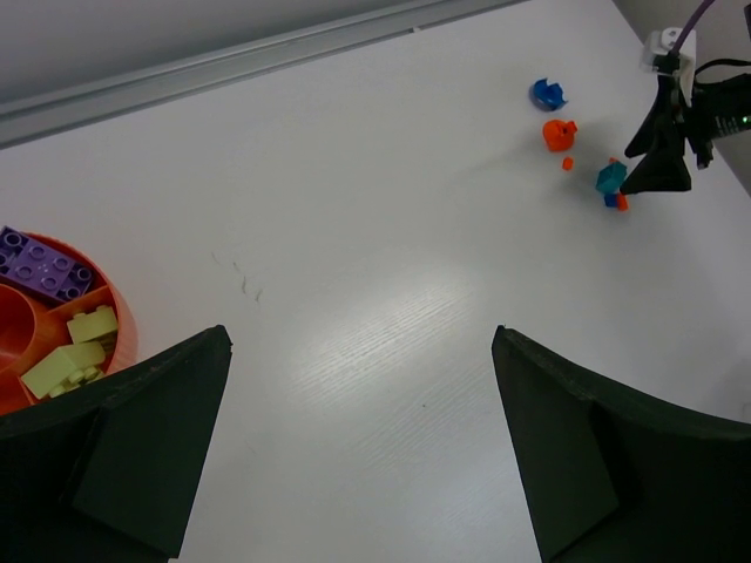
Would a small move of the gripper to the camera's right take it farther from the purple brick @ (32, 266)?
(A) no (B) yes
(B)

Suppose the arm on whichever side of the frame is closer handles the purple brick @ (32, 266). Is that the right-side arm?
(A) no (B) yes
(A)

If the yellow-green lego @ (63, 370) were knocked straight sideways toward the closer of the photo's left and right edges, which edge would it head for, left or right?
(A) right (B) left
(B)

